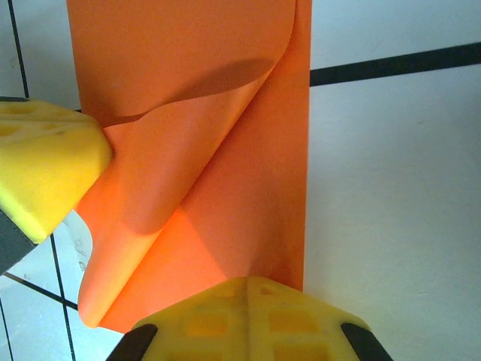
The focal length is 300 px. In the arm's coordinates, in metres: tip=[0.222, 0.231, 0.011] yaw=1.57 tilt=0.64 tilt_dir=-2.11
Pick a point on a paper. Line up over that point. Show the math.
Paper: pixel (226, 150)
Where the gripper would land: (250, 290)
Error right in the picture ≈ -0.005 m
Error up in the picture ≈ 0.044 m
Picture right, in the arm's axes = (cos(yaw), sin(yaw)) = (cos(1.57), sin(1.57)) = (0.001, 1.000)
Picture up, in the arm's axes = (-sin(yaw), cos(yaw)) = (-1.000, 0.001)
Move = error right * picture right + error up * picture up = -0.005 * (0.001, 1.000) + 0.044 * (-1.000, 0.001) = (-0.044, -0.005) m
Goal = tip + move = (0.222, 0.231) + (-0.044, -0.005) = (0.178, 0.226) m
Distance to move = sqrt((-0.044)^2 + (-0.005)^2) = 0.044 m
Lined up before the move (within 0.02 m)? 0.044 >= 0.02, so no
